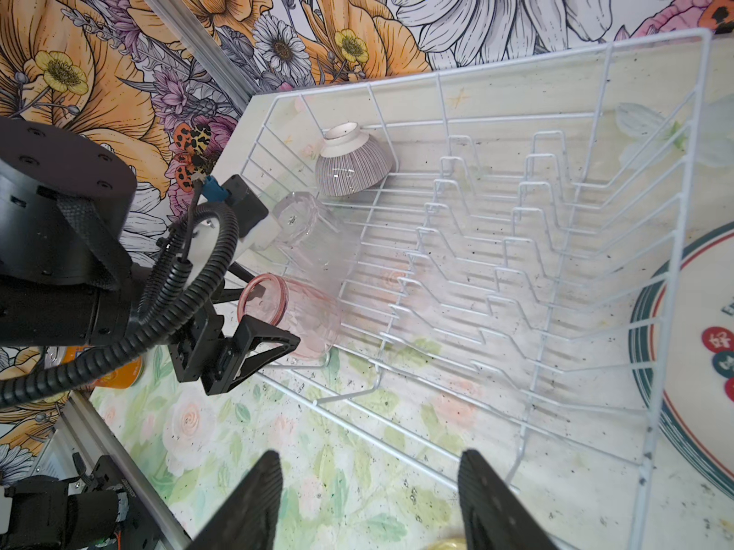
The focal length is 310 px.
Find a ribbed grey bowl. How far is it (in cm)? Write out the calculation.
Pixel: (348, 173)
Opposite edges: (317, 182), (388, 154)
Apparent span = √((388 - 317)² + (182 - 154)²) = 76 px
Actual span ≈ 10.2 cm
Distance = focal length · actual span / apparent span = 310 · 10.2 / 76 = 41.6 cm
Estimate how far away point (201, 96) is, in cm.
70.3
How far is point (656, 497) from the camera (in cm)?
22.6
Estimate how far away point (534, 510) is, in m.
0.254
